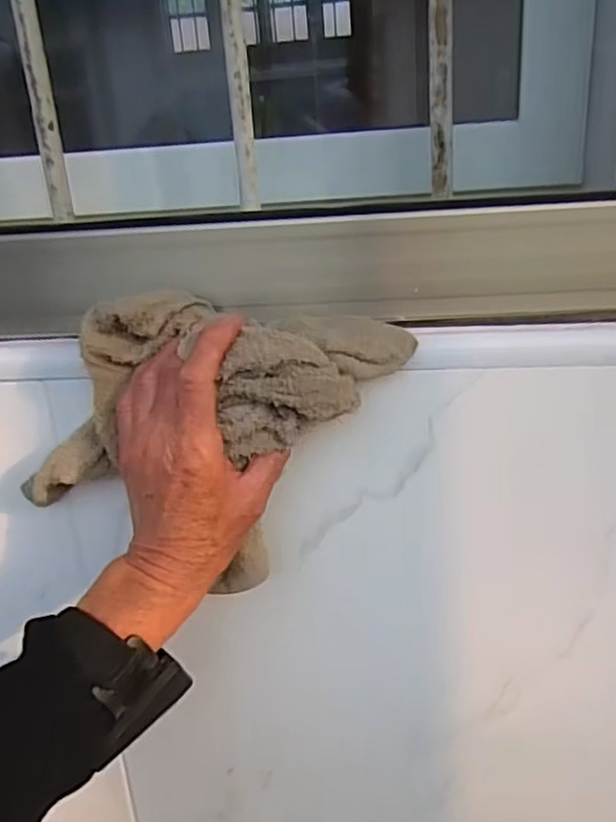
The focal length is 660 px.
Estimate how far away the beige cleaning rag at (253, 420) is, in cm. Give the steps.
Opposite edges: (353, 317), (213, 594)
Actual size ≈ 18.6 cm
Apparent size = √((353 - 213)² + (594 - 317)²) = 310 px
Distance from the camera = focal length × actual size / apparent size = 660 × 18.6 / 310 = 39.6 cm
